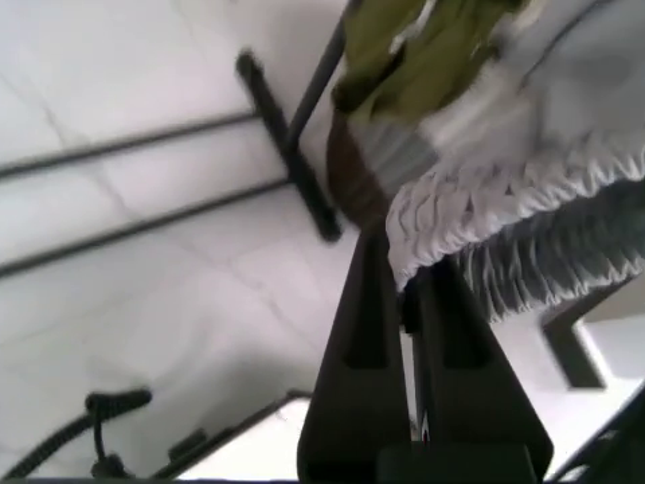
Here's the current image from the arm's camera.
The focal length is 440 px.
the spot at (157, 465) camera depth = 627 millimeters
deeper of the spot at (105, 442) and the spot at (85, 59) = the spot at (85, 59)
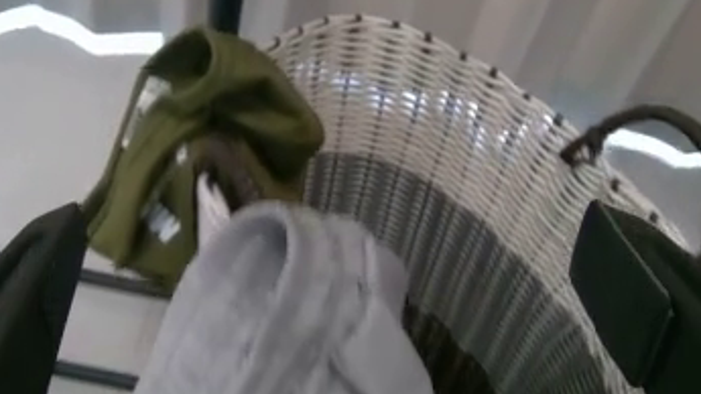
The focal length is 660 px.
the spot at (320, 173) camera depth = 692 millimeters
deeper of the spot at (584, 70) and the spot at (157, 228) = the spot at (584, 70)
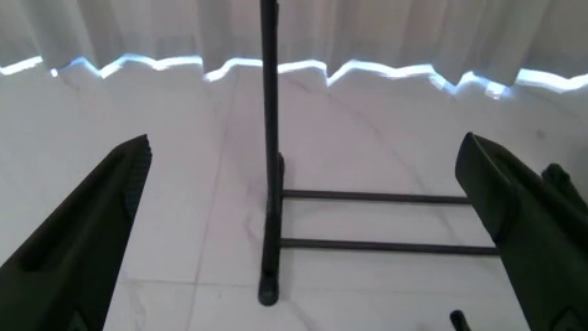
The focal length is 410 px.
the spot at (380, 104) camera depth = 1289 millimeters
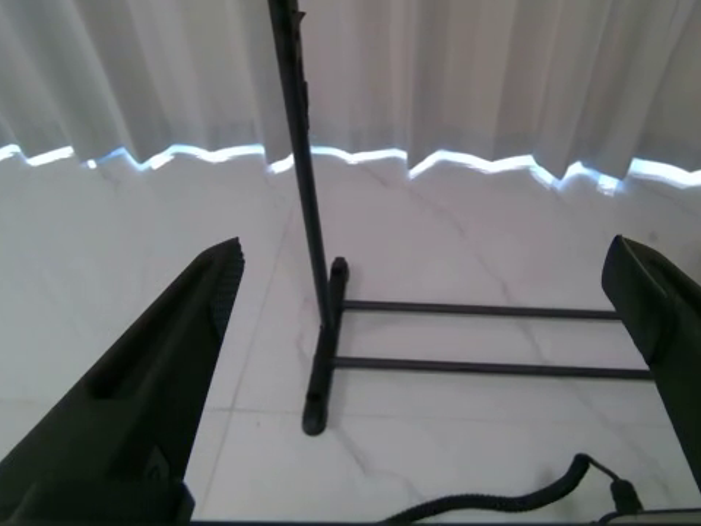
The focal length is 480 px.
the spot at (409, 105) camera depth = 1226 millimeters
